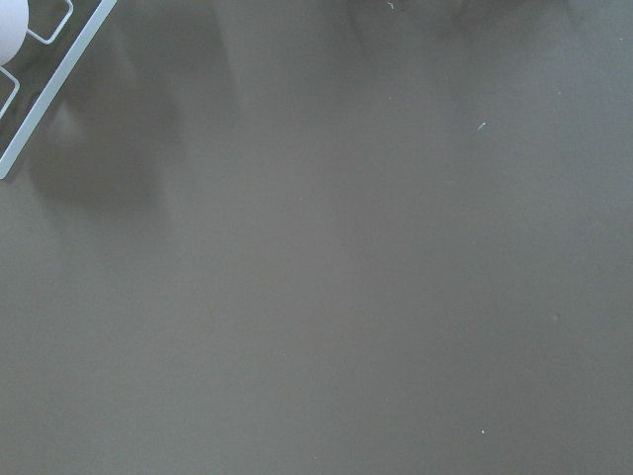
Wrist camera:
| Euclidean the spot at (250, 37)–the spot at (84, 178) (cm) | 19 |
| lens-to-spot at (281, 59) distance (cm) | 41 |
| Euclidean distance the spot at (281, 59) to the spot at (232, 456) (cm) | 34 |
| the spot at (184, 64) distance from the spot at (311, 42) (cm) | 12 |
| the spot at (311, 42) camera distance (cm) | 41 |
| the spot at (250, 37) distance from viewpoint (cm) | 41 |
| the spot at (84, 178) z-depth (cm) | 40 |
